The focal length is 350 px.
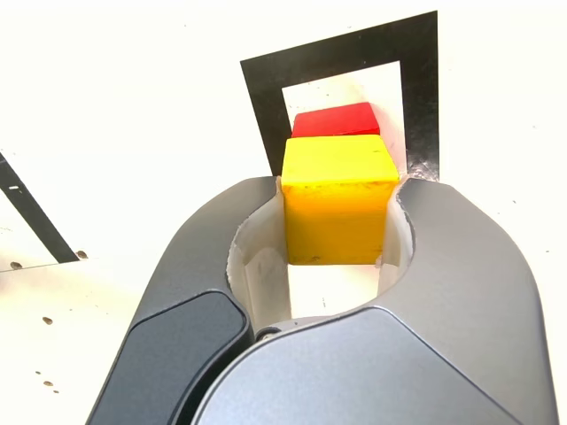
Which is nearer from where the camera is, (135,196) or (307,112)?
(307,112)

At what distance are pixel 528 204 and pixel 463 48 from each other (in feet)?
0.347

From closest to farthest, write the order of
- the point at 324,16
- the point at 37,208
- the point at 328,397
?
the point at 328,397 < the point at 324,16 < the point at 37,208

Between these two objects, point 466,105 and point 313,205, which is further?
point 466,105

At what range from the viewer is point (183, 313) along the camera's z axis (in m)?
0.070

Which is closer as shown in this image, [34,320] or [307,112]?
[307,112]

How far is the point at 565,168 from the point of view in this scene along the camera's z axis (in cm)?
19.4

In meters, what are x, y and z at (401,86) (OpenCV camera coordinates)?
(0.063, -0.066, 0.179)

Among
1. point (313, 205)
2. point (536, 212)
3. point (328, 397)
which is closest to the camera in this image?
point (328, 397)

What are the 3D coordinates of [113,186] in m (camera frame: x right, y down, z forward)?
(-0.112, -0.018, 0.230)

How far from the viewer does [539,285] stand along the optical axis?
0.794 ft

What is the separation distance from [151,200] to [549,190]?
0.814ft

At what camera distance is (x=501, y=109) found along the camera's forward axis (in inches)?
7.10

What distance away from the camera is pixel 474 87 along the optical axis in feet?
0.576

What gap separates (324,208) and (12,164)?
226 mm

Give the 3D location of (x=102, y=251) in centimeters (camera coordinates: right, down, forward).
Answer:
(-13.7, 3.0, 26.4)

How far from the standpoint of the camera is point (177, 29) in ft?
0.571

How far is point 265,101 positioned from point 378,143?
8.1cm

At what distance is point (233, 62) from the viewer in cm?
18.0

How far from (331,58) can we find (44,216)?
22.7 cm

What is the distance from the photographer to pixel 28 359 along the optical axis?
0.359 metres

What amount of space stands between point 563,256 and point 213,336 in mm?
257

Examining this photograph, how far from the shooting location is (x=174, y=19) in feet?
0.563
